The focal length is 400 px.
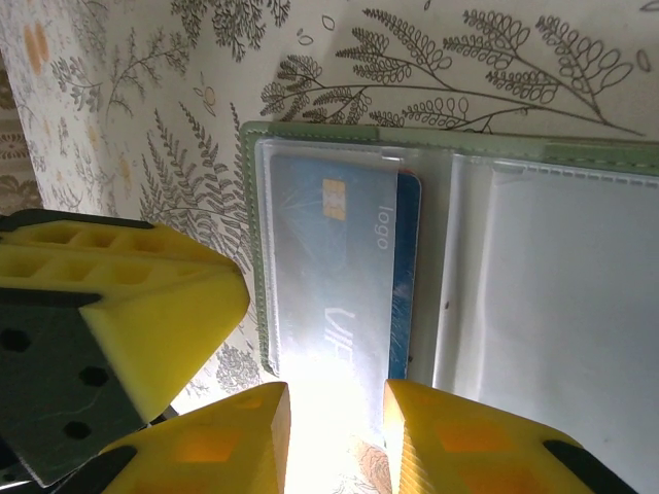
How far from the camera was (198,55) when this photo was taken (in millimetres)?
163

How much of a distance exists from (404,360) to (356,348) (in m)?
0.017

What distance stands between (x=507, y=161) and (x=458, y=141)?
15mm

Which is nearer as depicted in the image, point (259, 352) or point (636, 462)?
point (636, 462)

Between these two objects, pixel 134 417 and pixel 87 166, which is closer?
pixel 134 417

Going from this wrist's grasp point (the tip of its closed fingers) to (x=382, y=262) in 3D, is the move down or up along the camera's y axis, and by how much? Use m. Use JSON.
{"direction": "up", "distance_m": 0.031}

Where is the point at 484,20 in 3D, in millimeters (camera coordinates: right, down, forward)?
(32, -47, 83)

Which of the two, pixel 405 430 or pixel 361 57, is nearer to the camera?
pixel 405 430

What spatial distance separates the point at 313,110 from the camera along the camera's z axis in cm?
12.5

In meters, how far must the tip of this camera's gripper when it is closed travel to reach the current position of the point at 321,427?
0.089

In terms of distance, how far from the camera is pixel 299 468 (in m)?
0.196

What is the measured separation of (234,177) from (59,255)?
3.13 inches

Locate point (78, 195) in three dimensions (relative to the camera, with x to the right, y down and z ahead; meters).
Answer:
(-0.231, -0.047, 0.362)

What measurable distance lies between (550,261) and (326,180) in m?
0.059

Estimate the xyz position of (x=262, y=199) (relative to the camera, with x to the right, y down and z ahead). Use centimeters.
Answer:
(-2.4, -1.6, 13.9)

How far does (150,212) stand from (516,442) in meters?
0.236

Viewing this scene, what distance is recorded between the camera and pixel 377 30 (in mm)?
102

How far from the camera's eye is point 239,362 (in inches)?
8.37

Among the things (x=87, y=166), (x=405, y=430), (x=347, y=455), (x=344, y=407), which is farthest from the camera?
(x=87, y=166)

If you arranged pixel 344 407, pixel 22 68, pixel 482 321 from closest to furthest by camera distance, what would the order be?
1. pixel 482 321
2. pixel 344 407
3. pixel 22 68

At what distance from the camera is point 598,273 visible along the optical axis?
2.92 inches

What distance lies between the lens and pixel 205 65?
6.34 inches

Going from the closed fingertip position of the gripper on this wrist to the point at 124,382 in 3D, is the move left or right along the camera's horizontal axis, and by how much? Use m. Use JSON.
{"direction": "left", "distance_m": 0.049}

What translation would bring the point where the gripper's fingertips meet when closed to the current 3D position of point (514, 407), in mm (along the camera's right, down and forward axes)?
(42, 2, 1)

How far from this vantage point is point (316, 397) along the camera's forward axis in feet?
0.477

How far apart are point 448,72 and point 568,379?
0.072 metres

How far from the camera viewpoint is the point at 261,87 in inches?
5.52
